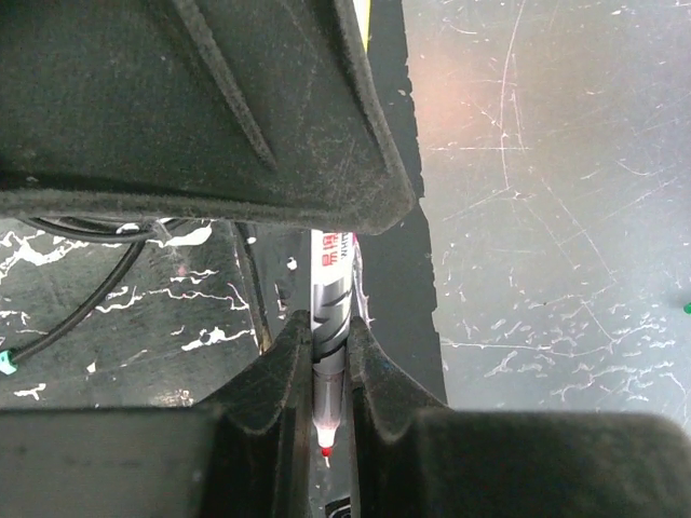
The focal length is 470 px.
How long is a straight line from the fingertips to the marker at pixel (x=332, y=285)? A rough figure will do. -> about 4 cm
